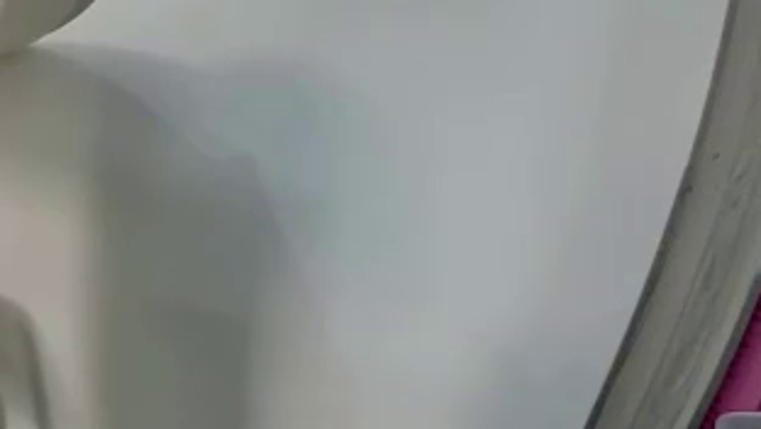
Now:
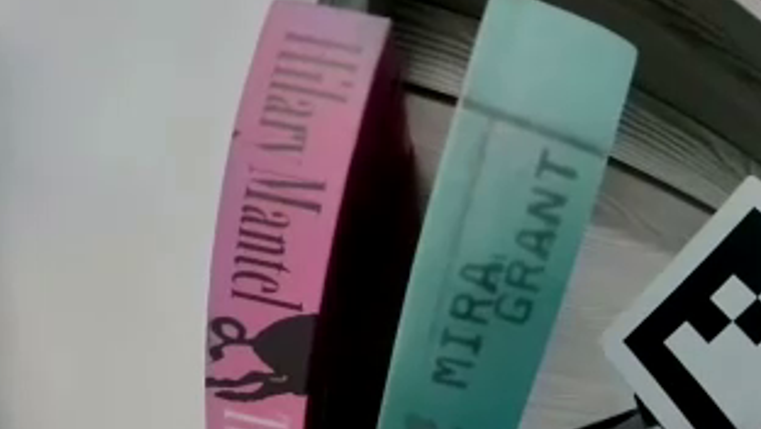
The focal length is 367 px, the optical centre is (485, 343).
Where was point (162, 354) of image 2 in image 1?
[498, 382]
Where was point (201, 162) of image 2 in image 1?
[567, 250]
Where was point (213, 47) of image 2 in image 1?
[582, 166]
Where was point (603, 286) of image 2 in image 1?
out of view
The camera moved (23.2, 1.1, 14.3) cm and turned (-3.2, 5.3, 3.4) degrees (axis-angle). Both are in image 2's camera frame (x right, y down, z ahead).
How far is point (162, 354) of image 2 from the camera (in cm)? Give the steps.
Match in image 1: (498, 382)
Lens distortion: too large to triangulate
Depth ≈ 23.3 cm
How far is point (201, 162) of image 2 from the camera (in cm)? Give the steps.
Match in image 1: (567, 250)
Lens distortion: too large to triangulate
Depth ≈ 19.7 cm
